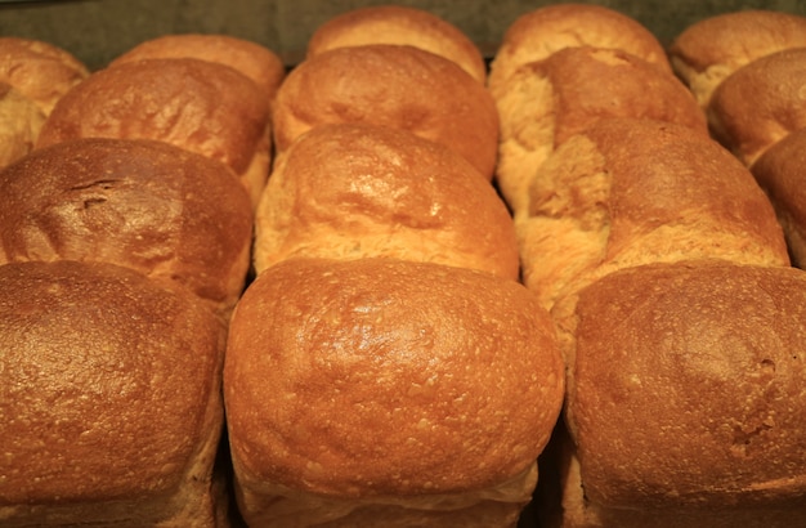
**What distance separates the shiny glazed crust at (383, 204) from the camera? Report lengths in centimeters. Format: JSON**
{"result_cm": 38.4}

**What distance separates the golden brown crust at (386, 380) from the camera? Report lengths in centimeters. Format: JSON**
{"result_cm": 33.1}

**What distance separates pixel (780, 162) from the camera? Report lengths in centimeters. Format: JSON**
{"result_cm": 43.9}

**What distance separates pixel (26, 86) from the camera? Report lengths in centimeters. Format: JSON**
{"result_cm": 50.9}

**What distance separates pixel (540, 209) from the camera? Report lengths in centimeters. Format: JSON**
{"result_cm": 44.1}

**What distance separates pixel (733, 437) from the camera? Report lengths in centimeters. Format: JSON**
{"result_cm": 33.4}

